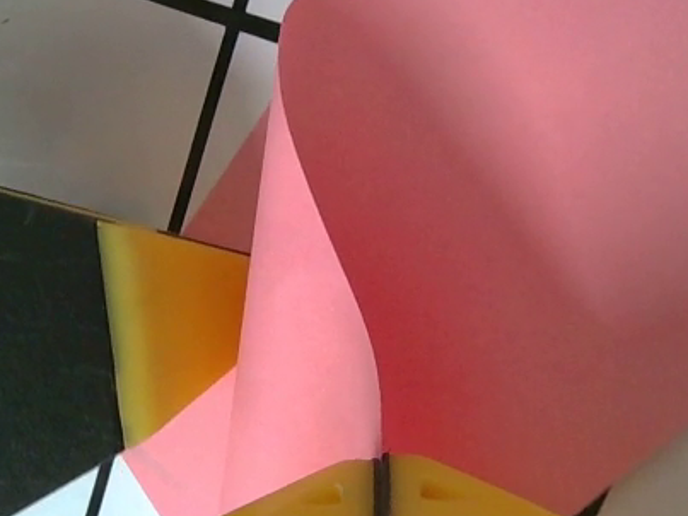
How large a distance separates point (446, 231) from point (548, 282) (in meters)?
0.02

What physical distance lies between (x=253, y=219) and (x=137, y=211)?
35 millimetres

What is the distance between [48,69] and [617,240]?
14.5 cm

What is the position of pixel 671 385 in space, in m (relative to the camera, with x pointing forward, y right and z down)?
(0.098, 0.049, 0.019)

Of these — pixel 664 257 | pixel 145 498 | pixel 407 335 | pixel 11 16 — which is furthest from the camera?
pixel 11 16

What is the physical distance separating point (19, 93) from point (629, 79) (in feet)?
0.50

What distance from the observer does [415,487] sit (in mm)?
81

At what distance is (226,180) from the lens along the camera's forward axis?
0.14m

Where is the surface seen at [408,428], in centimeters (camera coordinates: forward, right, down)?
(11.9, 1.2, 3.0)

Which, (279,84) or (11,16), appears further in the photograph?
(11,16)

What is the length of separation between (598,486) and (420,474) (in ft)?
0.12

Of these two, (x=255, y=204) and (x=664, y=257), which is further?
(x=255, y=204)

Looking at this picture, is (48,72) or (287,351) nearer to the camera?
(287,351)

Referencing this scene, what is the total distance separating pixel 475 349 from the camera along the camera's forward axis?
0.11m

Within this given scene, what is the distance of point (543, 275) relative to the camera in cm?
10.8

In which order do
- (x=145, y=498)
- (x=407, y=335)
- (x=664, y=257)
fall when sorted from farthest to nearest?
(x=145, y=498)
(x=407, y=335)
(x=664, y=257)

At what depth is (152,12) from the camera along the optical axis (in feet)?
0.50

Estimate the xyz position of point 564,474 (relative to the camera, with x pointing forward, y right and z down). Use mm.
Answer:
(107, 35, 35)

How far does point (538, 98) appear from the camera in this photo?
0.11 meters

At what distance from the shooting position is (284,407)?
105 millimetres

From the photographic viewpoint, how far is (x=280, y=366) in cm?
10.6

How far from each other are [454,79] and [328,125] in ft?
0.09

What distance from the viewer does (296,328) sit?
10.4 centimetres
